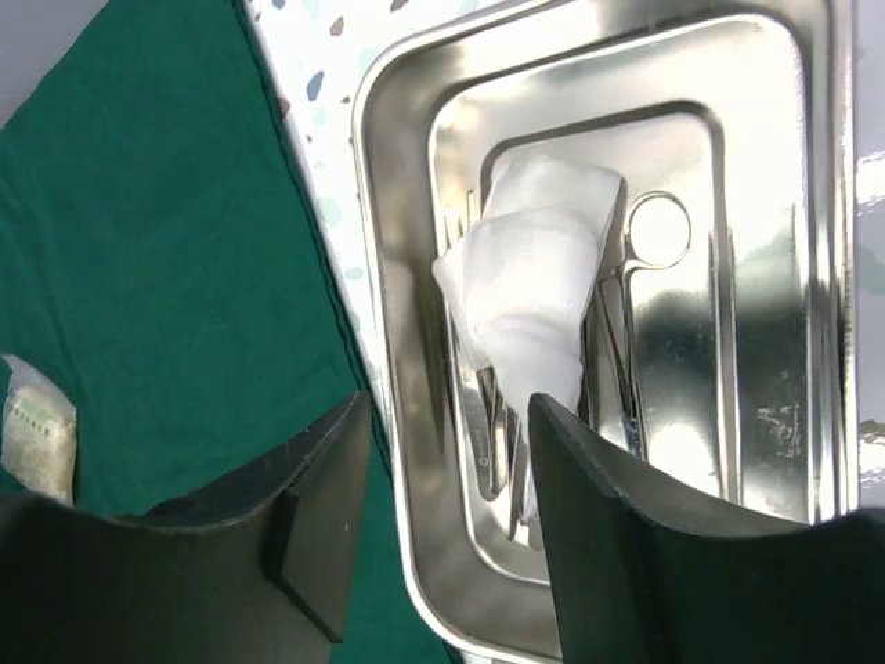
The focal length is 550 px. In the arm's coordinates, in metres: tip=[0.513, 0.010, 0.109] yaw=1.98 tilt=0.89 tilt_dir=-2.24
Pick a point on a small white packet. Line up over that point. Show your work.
Small white packet: at (38, 455)
Going straight down, the gripper lands at: (534, 371)
Gap right in the image ≈ -0.430 m
Gap up in the image ≈ -0.111 m
Image right, in the arm's axes = (cos(yaw), sin(yaw)) = (cos(1.98), sin(1.98)) = (-0.398, 0.917)
Image up, in the arm's axes = (-sin(yaw), cos(yaw)) = (-0.917, -0.398)
Move = gap right × image right + gap up × image up = -0.430 × (-0.398, 0.917) + (-0.111) × (-0.917, -0.398) = (0.273, -0.350) m
New position = tip + move = (0.513, 0.010) + (0.273, -0.350) = (0.786, -0.340) m
Length of the move = √(0.273² + (-0.350)²) = 0.444 m
Lined up before the move (within 0.02 m)? 0.444 ≥ 0.02, so no
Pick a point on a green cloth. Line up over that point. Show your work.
Green cloth: at (168, 289)
Going straight down, the gripper lands at: (534, 371)
Gap right in the image ≈ -0.262 m
Gap up in the image ≈ 0.025 m
Image right, in the arm's axes = (cos(yaw), sin(yaw)) = (cos(1.98), sin(1.98)) = (-0.398, 0.917)
Image up, in the arm's axes = (-sin(yaw), cos(yaw)) = (-0.917, -0.398)
Move = gap right × image right + gap up × image up = -0.262 × (-0.398, 0.917) + 0.025 × (-0.917, -0.398) = (0.081, -0.250) m
New position = tip + move = (0.513, 0.010) + (0.081, -0.250) = (0.594, -0.240) m
Length of the move = √(0.081² + (-0.250)²) = 0.263 m
Lined up before the move (within 0.02 m)? 0.263 ≥ 0.02, so no
